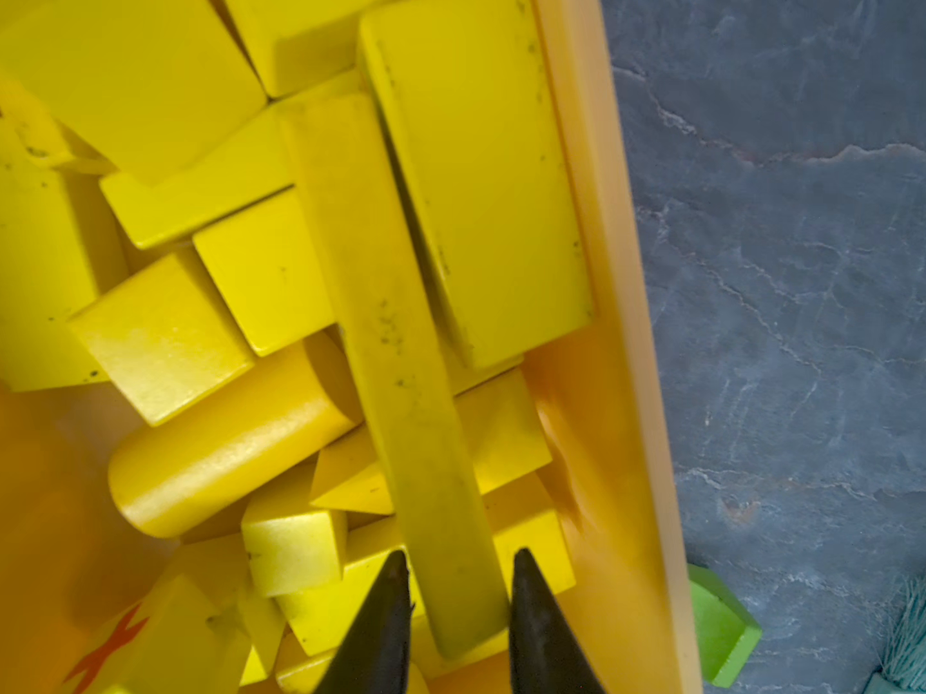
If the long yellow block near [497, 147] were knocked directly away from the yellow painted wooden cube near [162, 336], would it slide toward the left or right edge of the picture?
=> Right.
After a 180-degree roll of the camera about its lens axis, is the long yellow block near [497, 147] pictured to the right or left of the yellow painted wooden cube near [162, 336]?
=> Left.
